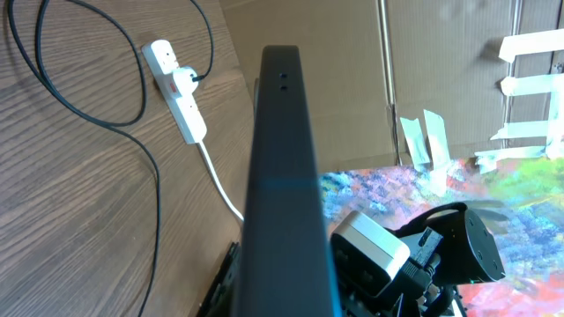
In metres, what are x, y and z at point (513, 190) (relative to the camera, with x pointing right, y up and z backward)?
(0.762, -0.105, -0.938)

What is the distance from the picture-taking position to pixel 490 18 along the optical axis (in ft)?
2.348

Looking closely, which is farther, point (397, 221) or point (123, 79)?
point (397, 221)

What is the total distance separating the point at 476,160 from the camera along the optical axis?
35.91 inches

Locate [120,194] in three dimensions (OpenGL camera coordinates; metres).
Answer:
(-0.250, -0.054, -0.437)

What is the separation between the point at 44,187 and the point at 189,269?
30.6 cm

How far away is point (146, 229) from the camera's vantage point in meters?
0.478

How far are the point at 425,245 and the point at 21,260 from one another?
40.2cm

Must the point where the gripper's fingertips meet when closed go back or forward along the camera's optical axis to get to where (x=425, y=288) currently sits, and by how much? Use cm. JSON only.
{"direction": "forward", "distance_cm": 7.5}

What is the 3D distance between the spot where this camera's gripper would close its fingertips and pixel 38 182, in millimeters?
374

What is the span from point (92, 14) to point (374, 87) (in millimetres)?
709

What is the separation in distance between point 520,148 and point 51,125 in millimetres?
1133

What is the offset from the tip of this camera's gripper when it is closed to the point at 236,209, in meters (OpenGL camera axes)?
(-0.124, -0.101, -0.677)

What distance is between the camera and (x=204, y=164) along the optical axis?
65.6cm

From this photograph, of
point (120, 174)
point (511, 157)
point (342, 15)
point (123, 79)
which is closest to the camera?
point (120, 174)

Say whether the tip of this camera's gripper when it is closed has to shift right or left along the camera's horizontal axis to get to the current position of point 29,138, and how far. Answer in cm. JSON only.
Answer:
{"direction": "left", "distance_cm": 29.5}

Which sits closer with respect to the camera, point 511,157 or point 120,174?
point 120,174

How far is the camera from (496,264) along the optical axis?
0.232 metres

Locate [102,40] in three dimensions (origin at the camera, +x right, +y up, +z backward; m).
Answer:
(-0.280, 0.184, -0.441)

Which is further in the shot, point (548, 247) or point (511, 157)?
point (548, 247)

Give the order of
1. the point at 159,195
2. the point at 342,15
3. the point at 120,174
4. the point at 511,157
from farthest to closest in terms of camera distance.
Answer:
the point at 511,157 → the point at 342,15 → the point at 159,195 → the point at 120,174

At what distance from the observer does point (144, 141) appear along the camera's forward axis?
1.626 feet

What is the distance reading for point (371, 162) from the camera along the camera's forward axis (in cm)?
98.7

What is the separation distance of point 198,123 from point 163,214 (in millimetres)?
202

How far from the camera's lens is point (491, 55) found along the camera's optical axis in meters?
0.756

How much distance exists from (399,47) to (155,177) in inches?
27.88

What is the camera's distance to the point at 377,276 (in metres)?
0.172
